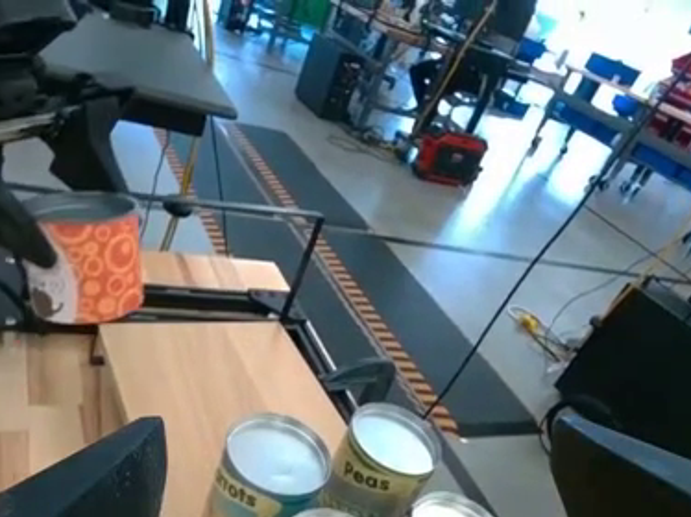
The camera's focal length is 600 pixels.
I'm aiming for the yellow-green can at (387,455): left or right from here? Tell me briefly. Answer: Confirmed: right.
How far in front of the end effector tip, along its axis, is the yellow-green can at (387,455)? Tell me briefly. Answer: About 25.6 centimeters, forward only.
wrist cam: the yellow-green can at (387,455) above or below the jaws' center line, how far
Tell me briefly. Answer: Should be 16.2 centimeters down.
